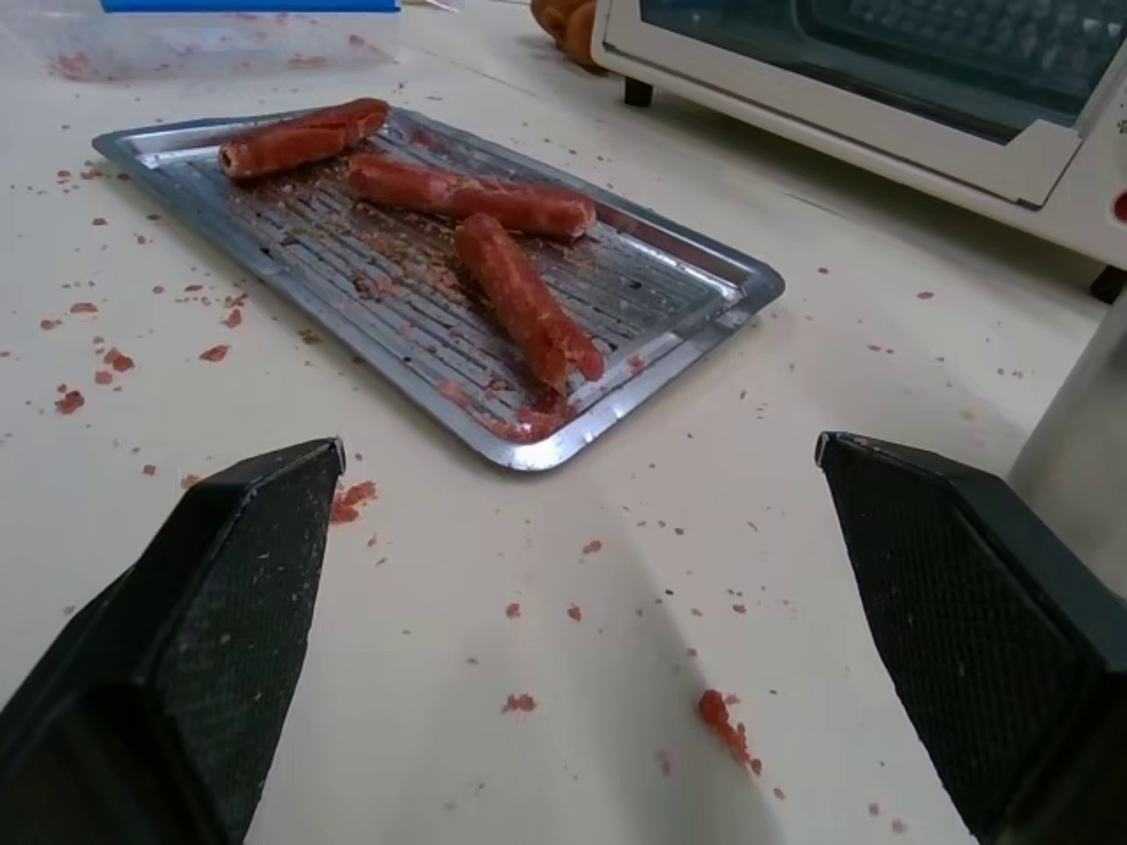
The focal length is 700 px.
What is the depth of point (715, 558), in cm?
16.1
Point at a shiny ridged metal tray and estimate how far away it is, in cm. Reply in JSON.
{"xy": [659, 291], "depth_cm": 25.7}
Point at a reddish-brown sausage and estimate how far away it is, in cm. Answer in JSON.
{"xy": [314, 136], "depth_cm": 28.5}
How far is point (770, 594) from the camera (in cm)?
15.4
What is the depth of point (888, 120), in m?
0.330
